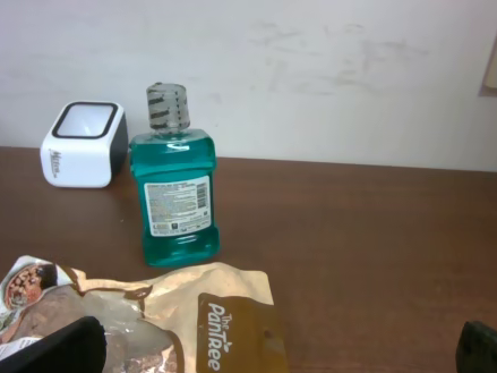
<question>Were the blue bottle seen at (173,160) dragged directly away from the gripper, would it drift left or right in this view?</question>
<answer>Left.</answer>
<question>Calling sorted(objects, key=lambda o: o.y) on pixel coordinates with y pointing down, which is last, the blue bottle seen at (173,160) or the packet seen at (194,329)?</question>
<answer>The packet.</answer>
